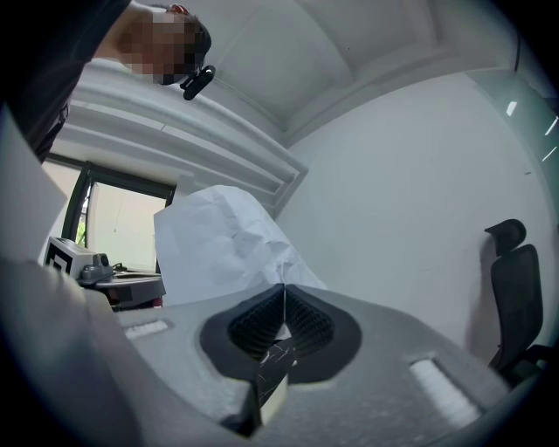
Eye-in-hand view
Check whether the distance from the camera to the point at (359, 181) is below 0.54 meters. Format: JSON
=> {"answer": false}
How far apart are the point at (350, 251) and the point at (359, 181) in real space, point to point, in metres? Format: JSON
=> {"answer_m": 0.516}
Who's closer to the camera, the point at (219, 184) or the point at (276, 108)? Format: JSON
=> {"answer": "point at (219, 184)"}
